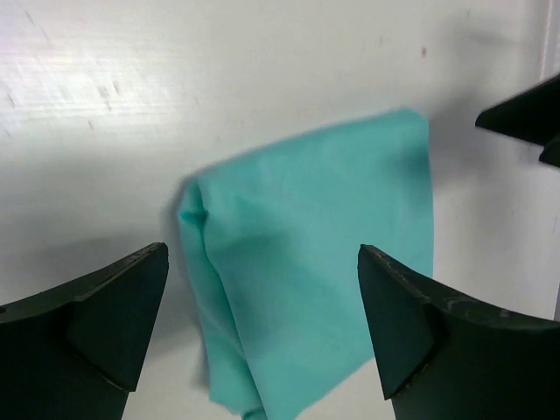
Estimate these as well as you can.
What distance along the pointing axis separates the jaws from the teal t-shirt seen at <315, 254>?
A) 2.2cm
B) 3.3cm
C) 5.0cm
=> C
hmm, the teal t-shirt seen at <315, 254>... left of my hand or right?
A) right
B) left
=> A
